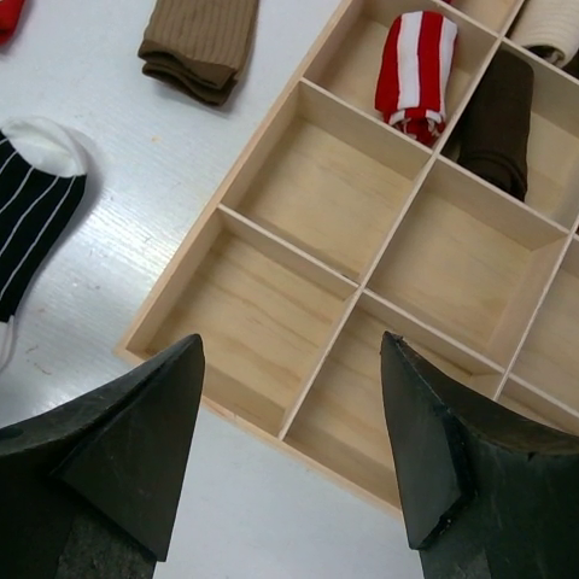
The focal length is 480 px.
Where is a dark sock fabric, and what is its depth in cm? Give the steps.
Position in the image: (496, 123)
Edge pixels: (462, 123), (528, 127)
Size in the image = sqrt((528 - 462)**2 + (127 - 123)**2) = 66 px
Actual size ~ 4.7 cm
Distance from the camera = focal length * actual size / size in the image = 480 * 4.7 / 66 = 34.2 cm
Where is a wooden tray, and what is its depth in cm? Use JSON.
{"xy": [343, 232], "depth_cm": 35.8}
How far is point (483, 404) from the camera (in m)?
0.091
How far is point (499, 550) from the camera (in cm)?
6.3
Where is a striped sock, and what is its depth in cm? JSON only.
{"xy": [16, 198], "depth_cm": 33.5}
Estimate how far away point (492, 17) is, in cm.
38.7
